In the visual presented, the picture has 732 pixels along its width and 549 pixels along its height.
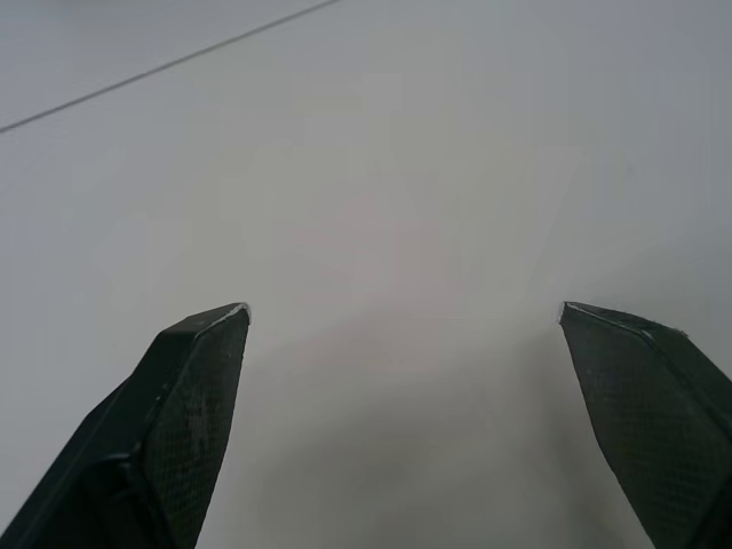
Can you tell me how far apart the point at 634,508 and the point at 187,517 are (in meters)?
0.071

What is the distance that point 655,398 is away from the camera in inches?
2.69

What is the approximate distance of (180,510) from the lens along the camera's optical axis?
0.207ft

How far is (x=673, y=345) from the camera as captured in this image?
2.72 inches

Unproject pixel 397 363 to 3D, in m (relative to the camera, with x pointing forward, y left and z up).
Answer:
(0.124, -0.008, -0.025)

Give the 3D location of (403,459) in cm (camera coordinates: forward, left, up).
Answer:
(10.4, -0.8, -4.3)

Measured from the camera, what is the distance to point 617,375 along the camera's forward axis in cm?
7.9

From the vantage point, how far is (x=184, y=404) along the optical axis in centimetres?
6.5

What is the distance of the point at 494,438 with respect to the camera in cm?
10.5

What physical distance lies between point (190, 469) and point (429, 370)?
0.071m

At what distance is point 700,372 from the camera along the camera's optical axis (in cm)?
6.4

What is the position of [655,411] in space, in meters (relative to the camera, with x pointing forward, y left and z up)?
(0.069, -0.044, -0.022)

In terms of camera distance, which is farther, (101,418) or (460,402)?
(460,402)

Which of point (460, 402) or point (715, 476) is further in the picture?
point (460, 402)

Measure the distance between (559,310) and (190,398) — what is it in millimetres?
97

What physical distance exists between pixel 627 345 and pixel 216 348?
2.76 inches

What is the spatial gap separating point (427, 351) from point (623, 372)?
56 mm

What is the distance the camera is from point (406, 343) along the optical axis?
12.8 cm

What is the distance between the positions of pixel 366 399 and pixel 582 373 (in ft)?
0.170

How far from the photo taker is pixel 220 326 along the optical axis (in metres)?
0.081
